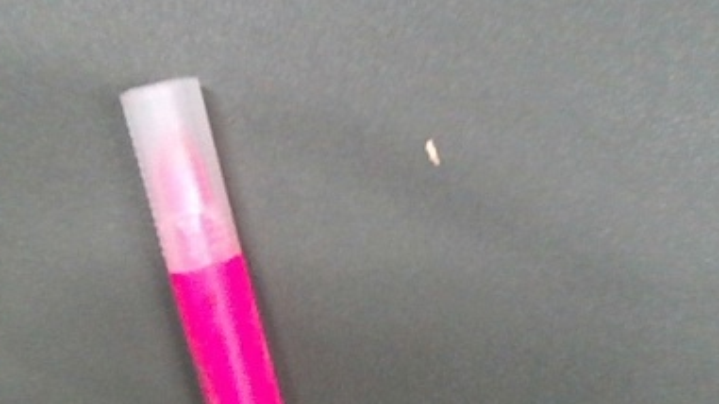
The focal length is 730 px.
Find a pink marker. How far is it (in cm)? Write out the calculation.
Position in the image: (225, 353)
Edge pixels: (202, 390), (273, 371)
Size in pixels = √((273 - 202)² + (390 - 371)²) = 73 px
Actual size ≈ 1.5 cm
Depth = focal length × actual size / size in pixels = 730 × 1.5 / 73 = 15.0 cm
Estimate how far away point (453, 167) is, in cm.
15.2
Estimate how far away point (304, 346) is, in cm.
16.2
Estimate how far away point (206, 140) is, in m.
0.14
